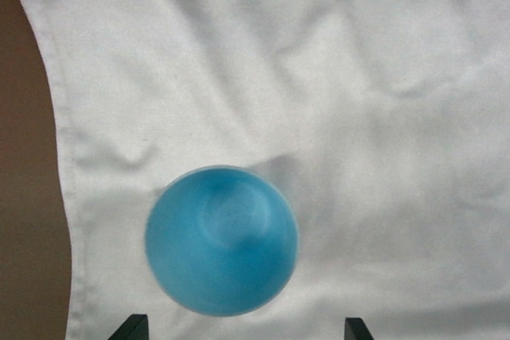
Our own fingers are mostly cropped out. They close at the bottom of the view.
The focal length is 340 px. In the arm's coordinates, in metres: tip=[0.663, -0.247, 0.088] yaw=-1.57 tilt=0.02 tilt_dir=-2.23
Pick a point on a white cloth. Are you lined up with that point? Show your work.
White cloth: at (388, 112)
Where the gripper would land: (252, 278)
Gap right in the picture ≈ 0.100 m
Gap up in the picture ≈ 0.119 m
Picture right, in the arm's axes = (cos(yaw), sin(yaw)) = (cos(-1.57), sin(-1.57)) = (0.001, -1.000)
Picture up, in the arm's axes = (-sin(yaw), cos(yaw)) = (1.000, 0.001)
Move = gap right × picture right + gap up × picture up = 0.100 × (0.001, -1.000) + 0.119 × (1.000, 0.001) = (0.119, -0.100) m
Goal = tip + move = (0.663, -0.247) + (0.119, -0.100) = (0.782, -0.347) m
Distance to move = √(0.119² + (-0.100)²) = 0.155 m
Lined up (within 0.02 m)? 0.155 ≥ 0.02, so no
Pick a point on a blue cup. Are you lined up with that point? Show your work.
Blue cup: at (222, 234)
Where the gripper would land: (252, 278)
Gap right in the picture ≈ -0.013 m
Gap up in the picture ≈ 0.045 m
Picture right, in the arm's axes = (cos(yaw), sin(yaw)) = (cos(-1.57), sin(-1.57)) = (0.001, -1.000)
Picture up, in the arm's axes = (-sin(yaw), cos(yaw)) = (1.000, 0.001)
Move = gap right × picture right + gap up × picture up = -0.013 × (0.001, -1.000) + 0.045 × (1.000, 0.001) = (0.045, 0.013) m
Goal = tip + move = (0.663, -0.247) + (0.045, 0.013) = (0.708, -0.234) m
Distance to move = √(0.045² + 0.013²) = 0.047 m
Lined up (within 0.02 m)? 0.047 ≥ 0.02, so no
